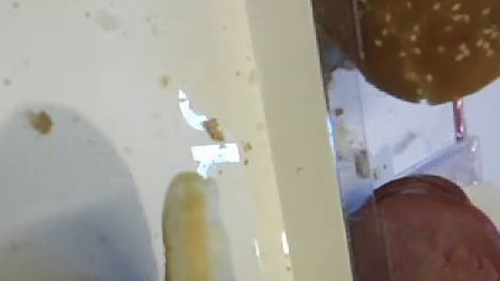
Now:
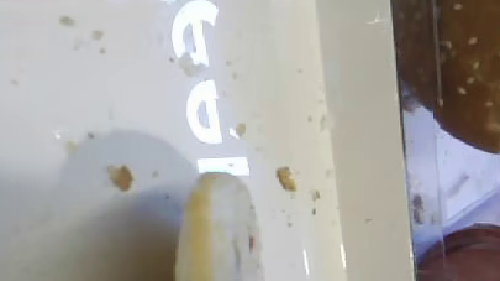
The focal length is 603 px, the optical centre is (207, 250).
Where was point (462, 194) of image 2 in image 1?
[409, 152]
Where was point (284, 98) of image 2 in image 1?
[208, 53]
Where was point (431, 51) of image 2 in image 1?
[350, 7]
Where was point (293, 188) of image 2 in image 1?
[221, 139]
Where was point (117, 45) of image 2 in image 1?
[31, 0]
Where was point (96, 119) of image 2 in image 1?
[13, 67]
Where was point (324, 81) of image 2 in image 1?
[250, 38]
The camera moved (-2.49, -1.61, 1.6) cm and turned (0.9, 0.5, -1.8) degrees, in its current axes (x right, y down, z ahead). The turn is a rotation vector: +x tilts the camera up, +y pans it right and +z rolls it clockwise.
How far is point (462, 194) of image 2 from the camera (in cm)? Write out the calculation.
Same point in image 1: (409, 152)
Lens distortion: small
Corrected for the turn = (409, 152) rotated by (-0.9, -0.5, 1.8) degrees = (406, 168)
Disparity in x = 406 - 462 = -56 px
Pixels from centre = 406 - 207 = 199 px
Depth = (focal length × move right - pixels from centre × move ahead) / disparity = (603 × (-2.49) - 199 × 1.6) / (-56) = (-1501.47 - 318.4) / (-56) = -1819.87 / (-56) = 32.5 cm
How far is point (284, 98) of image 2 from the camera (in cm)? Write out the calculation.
Same point in image 1: (208, 53)
Lens distortion: small
Corrected for the turn = (208, 53) rotated by (-0.9, -0.5, 1.8) degrees = (209, 63)
Disparity in x = 209 - 284 = -75 px
Pixels from centre = 209 - 207 = 2 px
Depth = (focal length × move right - pixels from centre × move ahead) / disparity = (603 × (-2.49) - 2 × 1.6) / (-75) = (-1501.47 - 3.2) / (-75) = -1504.67 / (-75) = 20.1 cm
